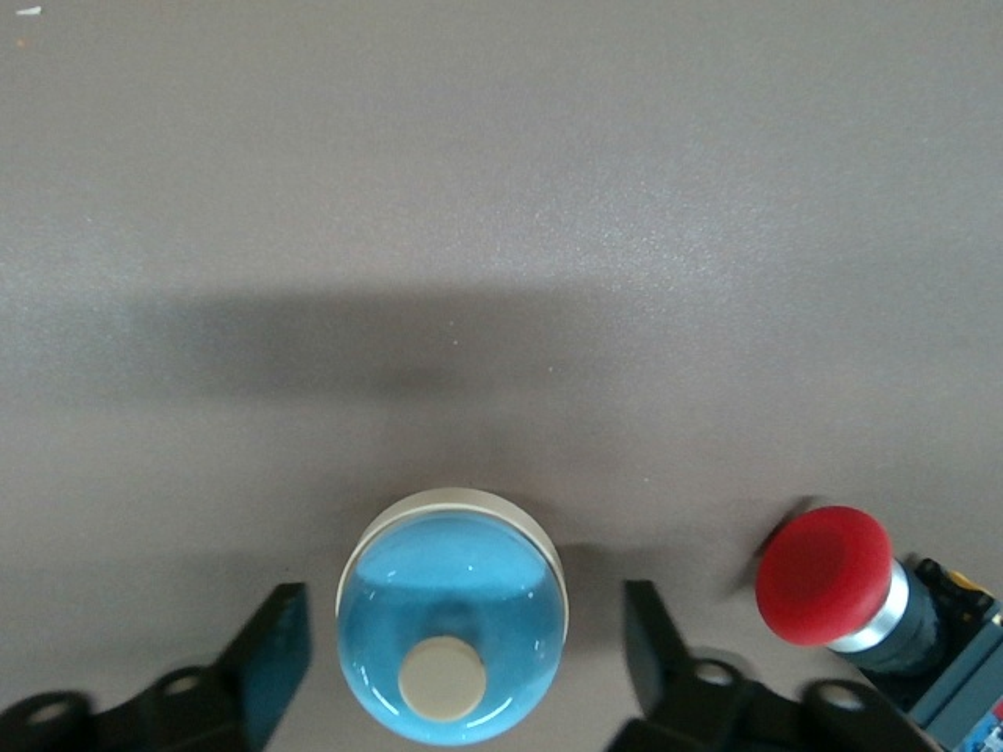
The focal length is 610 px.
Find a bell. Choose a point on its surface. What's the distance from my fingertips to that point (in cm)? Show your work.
Where the fingertips would meet: pixel (464, 599), depth: about 16.4 cm
Bell: pixel (452, 616), depth: about 14.0 cm
Forward = object depth - fingertip depth = 14.0 - 16.4 = -2.4 cm
Right of the fingertips: about -0.1 cm
Down from the fingertips: about -0.5 cm
Total distance = sqrt(forward^2 + right^2 + down^2) = sqrt((-2.4)^2 + (-0.1)^2 + (-0.5)^2) = 2.5 cm
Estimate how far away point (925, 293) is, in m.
0.164
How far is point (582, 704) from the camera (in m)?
0.179
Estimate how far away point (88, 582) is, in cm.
17.4
